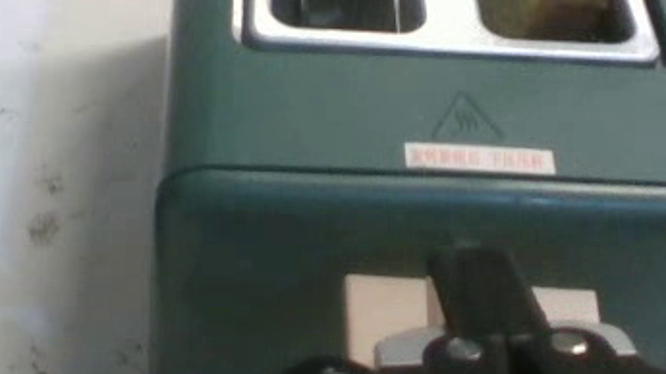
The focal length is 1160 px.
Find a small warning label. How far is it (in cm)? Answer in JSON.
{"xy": [479, 155], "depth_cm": 23.2}
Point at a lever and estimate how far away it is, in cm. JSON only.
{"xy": [390, 313], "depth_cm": 22.3}
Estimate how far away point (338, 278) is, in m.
0.240
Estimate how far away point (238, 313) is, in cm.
24.9
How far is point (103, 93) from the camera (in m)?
0.449
